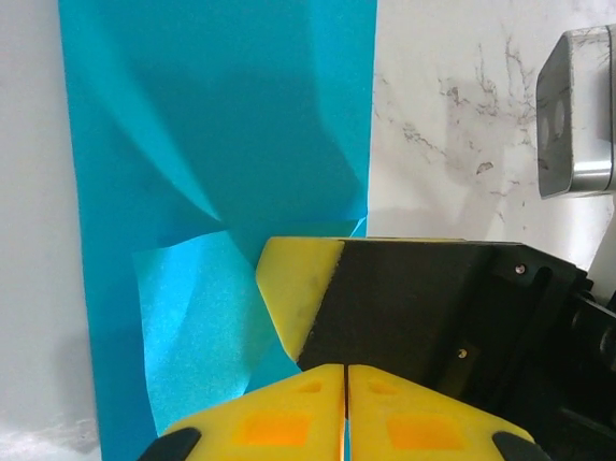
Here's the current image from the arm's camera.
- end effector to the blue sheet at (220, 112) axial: 0.057 m.
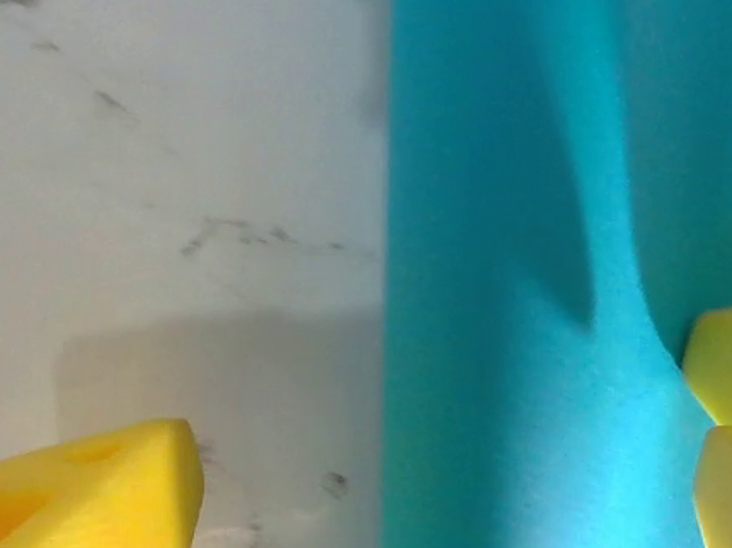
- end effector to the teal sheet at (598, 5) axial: 0.054 m.
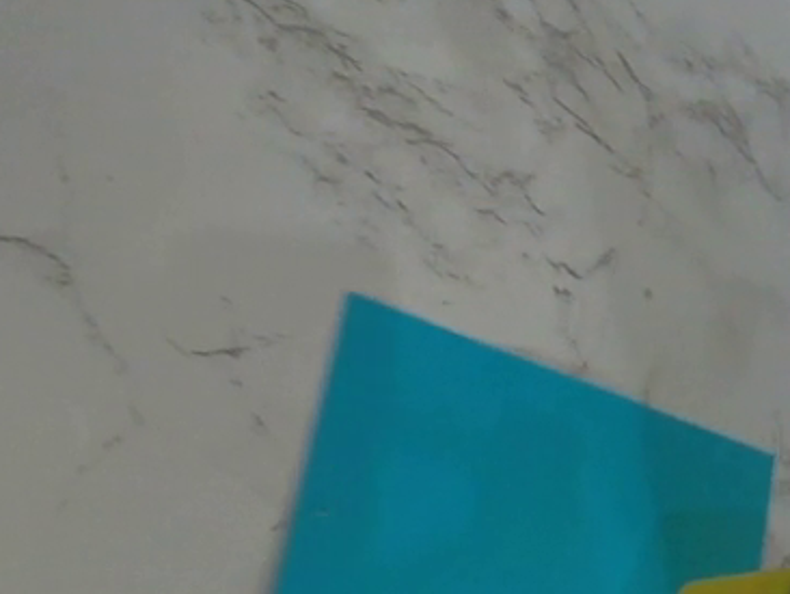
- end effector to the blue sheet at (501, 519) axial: 0.095 m.
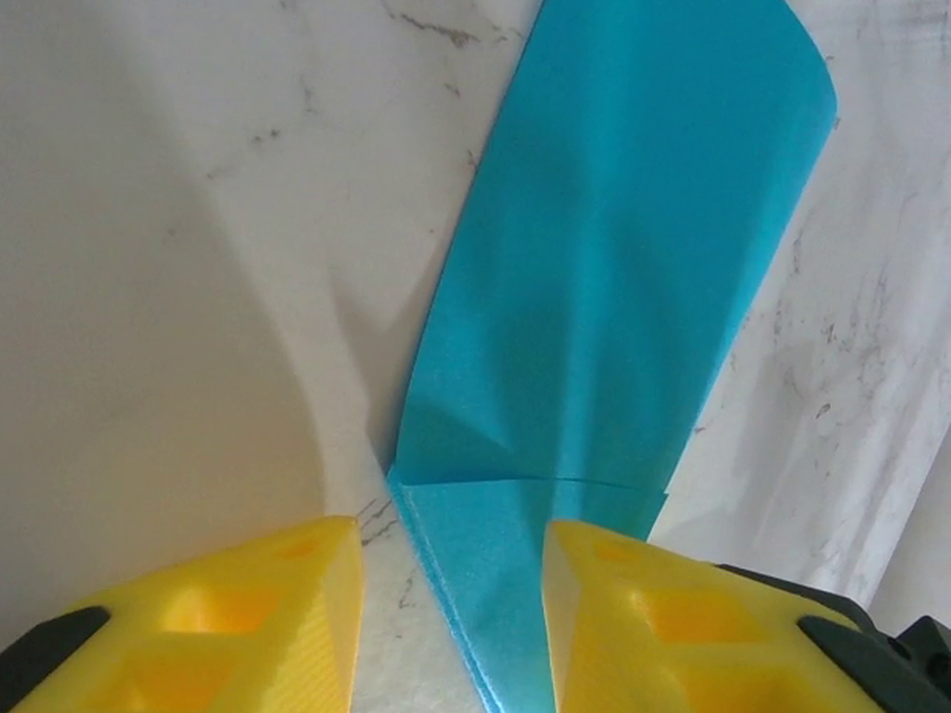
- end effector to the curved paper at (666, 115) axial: 0.054 m.
